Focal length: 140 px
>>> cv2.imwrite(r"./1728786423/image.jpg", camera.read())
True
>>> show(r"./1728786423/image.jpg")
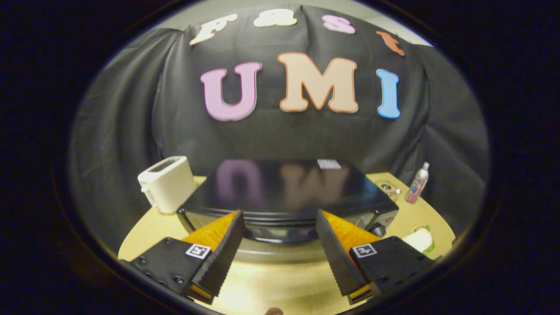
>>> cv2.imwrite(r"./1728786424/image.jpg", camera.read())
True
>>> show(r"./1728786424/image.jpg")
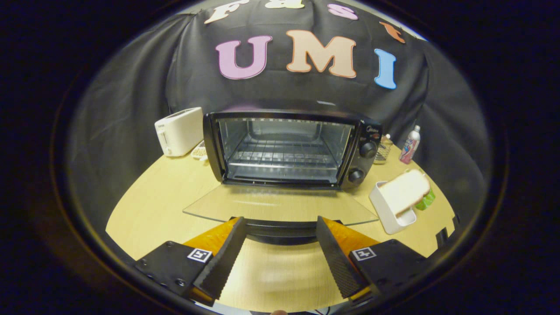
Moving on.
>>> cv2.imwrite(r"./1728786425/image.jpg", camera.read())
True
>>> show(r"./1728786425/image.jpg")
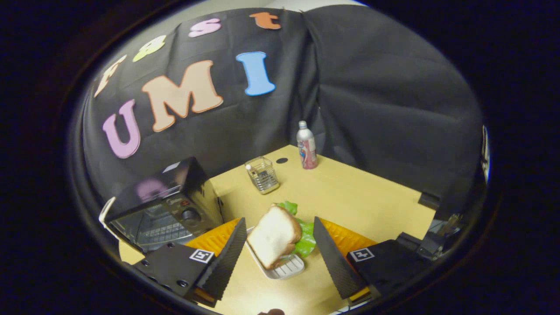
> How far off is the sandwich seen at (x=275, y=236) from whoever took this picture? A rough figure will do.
Maybe 18 centimetres.
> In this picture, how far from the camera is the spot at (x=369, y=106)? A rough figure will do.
60 centimetres or so.
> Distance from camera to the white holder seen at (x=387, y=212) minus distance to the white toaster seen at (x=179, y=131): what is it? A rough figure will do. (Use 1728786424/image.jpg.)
-15 centimetres, approximately.
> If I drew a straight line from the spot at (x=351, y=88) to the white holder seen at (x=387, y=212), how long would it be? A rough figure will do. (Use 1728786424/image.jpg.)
roughly 69 centimetres
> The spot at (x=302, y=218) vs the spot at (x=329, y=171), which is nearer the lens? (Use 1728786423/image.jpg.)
The spot at (x=302, y=218), it seems.
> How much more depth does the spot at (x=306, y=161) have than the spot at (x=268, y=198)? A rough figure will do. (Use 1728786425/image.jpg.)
by 10 centimetres
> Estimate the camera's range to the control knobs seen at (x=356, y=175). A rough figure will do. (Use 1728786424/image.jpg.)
About 27 centimetres from the camera.
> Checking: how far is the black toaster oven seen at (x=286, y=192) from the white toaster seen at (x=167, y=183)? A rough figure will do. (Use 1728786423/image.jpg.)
Best guess: 37 centimetres.
